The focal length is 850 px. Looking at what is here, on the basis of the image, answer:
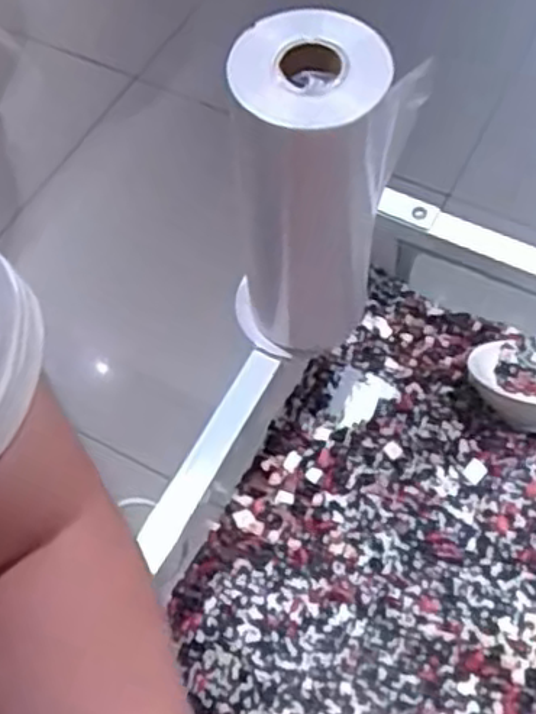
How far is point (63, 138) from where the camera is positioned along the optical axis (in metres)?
2.005

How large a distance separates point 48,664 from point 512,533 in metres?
0.361

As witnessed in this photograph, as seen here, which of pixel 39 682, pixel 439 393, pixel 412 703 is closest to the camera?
pixel 39 682

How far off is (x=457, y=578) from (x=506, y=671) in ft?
0.213

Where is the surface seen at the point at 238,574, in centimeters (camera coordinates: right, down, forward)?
(-2.1, 15.9, 64.8)

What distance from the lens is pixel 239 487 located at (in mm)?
692

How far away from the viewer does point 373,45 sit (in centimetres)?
44.6

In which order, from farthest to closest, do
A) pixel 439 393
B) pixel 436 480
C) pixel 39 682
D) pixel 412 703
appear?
1. pixel 439 393
2. pixel 436 480
3. pixel 412 703
4. pixel 39 682

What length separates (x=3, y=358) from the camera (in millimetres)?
318

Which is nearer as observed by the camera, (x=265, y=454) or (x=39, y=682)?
(x=39, y=682)

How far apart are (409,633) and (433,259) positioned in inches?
12.14

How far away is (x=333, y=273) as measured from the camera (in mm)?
599

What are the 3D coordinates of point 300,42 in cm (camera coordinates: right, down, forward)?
(1.8, -17.0, 44.6)

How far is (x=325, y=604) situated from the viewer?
2.072 feet

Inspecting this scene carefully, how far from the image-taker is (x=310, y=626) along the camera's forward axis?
0.625 meters

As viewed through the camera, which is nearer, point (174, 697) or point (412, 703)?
point (174, 697)

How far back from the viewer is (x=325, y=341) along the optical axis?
25.33 inches

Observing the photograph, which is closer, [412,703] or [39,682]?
[39,682]

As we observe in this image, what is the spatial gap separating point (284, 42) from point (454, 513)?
360 mm

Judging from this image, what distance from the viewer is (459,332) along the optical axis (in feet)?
2.512

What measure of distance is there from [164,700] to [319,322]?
32.5 centimetres

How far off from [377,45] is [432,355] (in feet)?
1.196

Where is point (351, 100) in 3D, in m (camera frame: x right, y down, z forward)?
(0.043, -0.134, 0.432)
